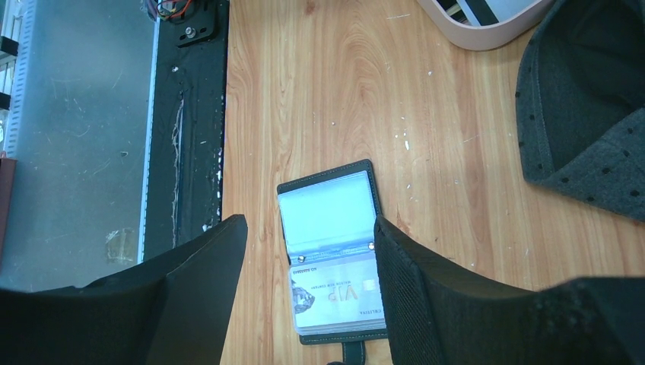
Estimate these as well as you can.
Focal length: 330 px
The picture puts the point at (503, 144) at a depth of two hundred sixty-nine millimetres.
The distance of the point at (212, 209) from the point at (503, 144) is about three hundred six millimetres.
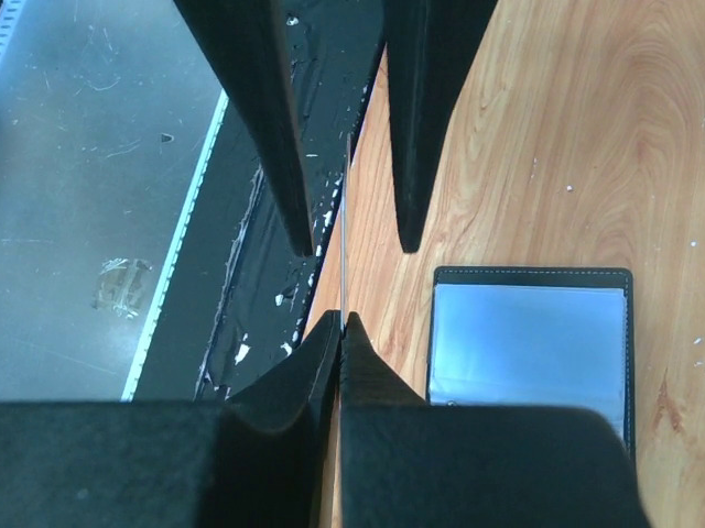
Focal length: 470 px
The picture puts the point at (66, 444) at a depth of thirty-two millimetres.
The distance of the point at (625, 40) from the point at (208, 256) is about three hundred three millimetres.
